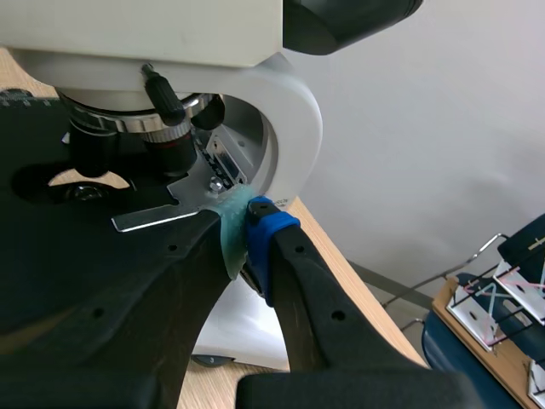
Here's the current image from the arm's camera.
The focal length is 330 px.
**Question:** Of point x=261, y=80 and point x=354, y=233, which one is farther from the camera?
**Answer:** Point x=354, y=233.

**Question:** How far back is point x=518, y=34 relative to point x=244, y=68, as seen by the camera?
**Answer:** 71.9 cm.

**Question:** how far between point x=244, y=68 and point x=518, y=34
**Answer:** 103.8 cm.

**Question:** More than 200 cm between the camera and point x=453, y=342? True or false?
**Answer:** False.

